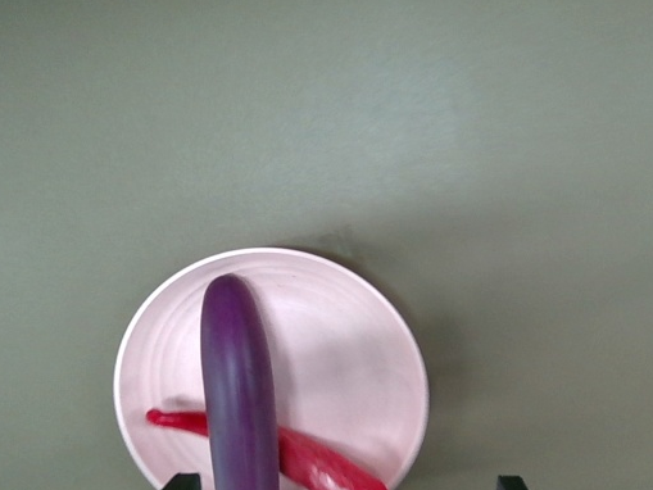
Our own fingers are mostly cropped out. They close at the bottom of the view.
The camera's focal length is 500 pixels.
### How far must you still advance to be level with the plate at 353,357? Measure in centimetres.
16.6 centimetres

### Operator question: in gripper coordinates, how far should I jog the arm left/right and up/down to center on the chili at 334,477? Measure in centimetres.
2.1 centimetres left, 6.7 centimetres down

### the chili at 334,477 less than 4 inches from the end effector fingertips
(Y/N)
N

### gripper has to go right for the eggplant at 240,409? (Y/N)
N

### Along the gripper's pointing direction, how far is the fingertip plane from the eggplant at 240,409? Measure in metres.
0.118 metres

